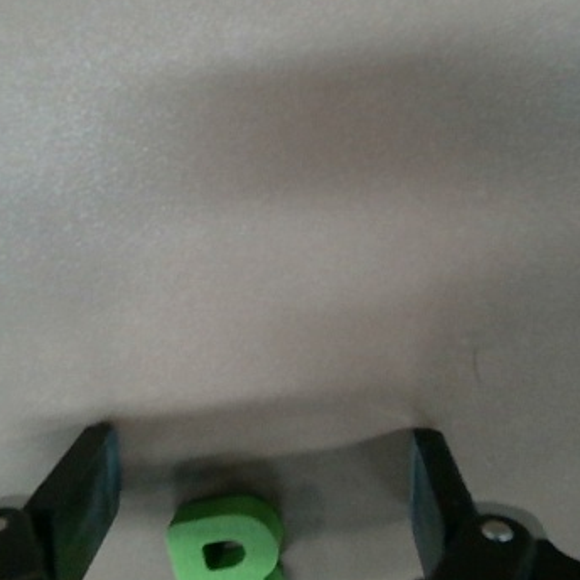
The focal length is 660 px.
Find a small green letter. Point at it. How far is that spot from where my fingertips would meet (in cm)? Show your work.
Where the fingertips would meet: at (260, 475), depth ≈ 16.4 cm
Small green letter: at (223, 542), depth ≈ 15.2 cm
Forward = object depth - fingertip depth = 15.2 - 16.4 = -1.2 cm
Right of the fingertips ≈ -0.8 cm
Down from the fingertips ≈ 1.1 cm
Distance = sqrt(forward^2 + right^2 + down^2) = sqrt((-1.2)^2 + (-0.8)^2 + 1.1^2) = 1.8 cm
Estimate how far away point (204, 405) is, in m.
0.149
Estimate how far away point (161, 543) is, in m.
0.155
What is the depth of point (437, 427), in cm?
14.8
